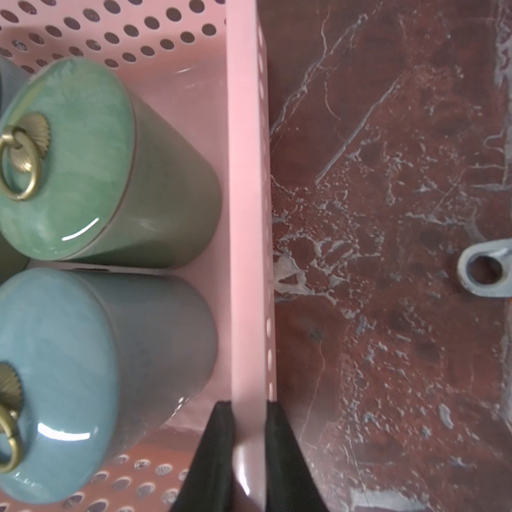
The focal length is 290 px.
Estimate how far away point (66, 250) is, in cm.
10.9
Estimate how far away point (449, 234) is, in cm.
14.4
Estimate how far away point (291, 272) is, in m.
0.17
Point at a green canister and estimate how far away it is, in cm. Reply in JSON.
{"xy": [106, 190], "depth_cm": 10.4}
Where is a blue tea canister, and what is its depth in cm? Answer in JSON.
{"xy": [92, 354], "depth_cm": 9.8}
